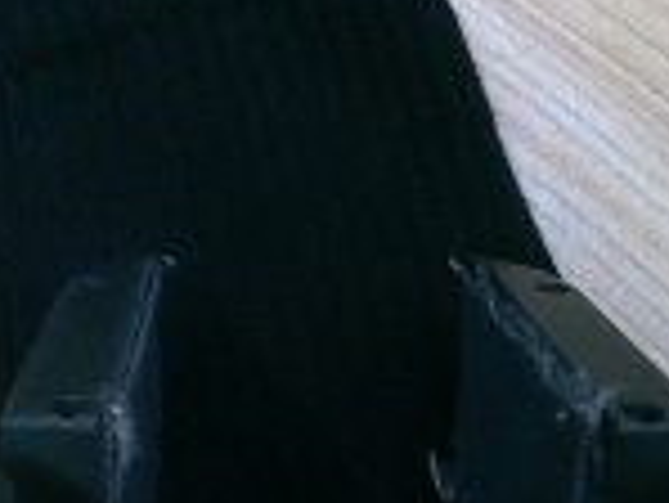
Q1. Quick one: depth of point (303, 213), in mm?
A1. 102

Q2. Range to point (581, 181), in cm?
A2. 12.6

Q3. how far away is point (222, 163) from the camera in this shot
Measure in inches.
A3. 4.1

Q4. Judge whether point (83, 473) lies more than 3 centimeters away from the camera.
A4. yes

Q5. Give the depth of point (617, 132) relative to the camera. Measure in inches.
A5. 5.1

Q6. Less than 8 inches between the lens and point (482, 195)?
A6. yes

